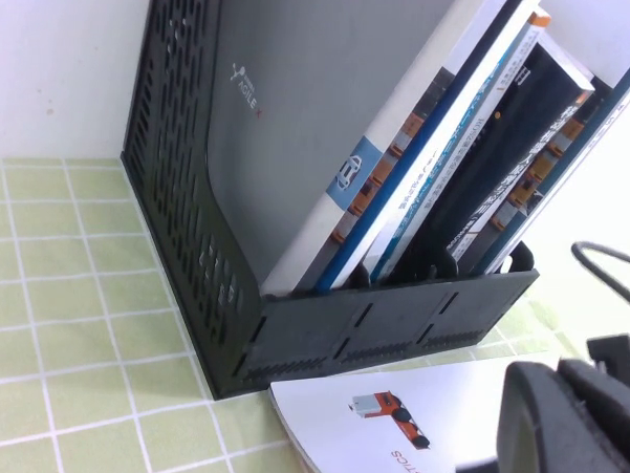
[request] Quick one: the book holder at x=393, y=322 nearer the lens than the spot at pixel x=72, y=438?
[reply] Nope
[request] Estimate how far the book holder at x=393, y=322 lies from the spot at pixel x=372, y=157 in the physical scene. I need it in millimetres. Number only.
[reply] 155
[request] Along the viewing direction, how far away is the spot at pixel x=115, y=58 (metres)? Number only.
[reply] 0.536
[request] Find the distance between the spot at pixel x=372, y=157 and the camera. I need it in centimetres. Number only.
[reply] 34.9
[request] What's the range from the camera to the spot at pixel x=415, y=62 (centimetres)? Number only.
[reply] 32.1
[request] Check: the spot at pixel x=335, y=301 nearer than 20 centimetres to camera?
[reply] Nope
